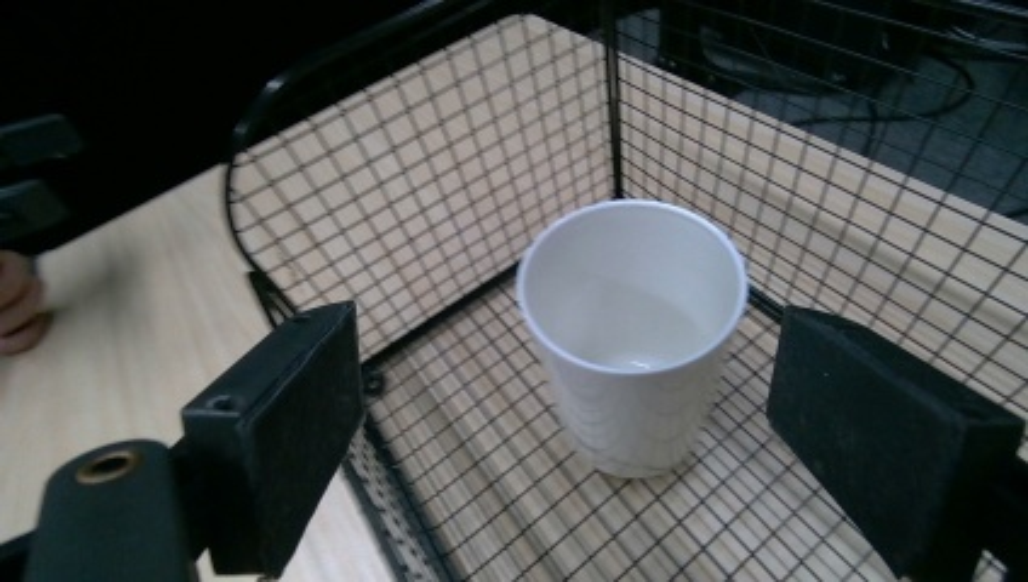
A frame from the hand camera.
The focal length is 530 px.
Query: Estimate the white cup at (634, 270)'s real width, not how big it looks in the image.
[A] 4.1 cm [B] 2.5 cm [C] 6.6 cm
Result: [C] 6.6 cm
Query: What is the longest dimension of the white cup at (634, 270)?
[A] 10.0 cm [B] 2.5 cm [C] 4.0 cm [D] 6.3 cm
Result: [A] 10.0 cm
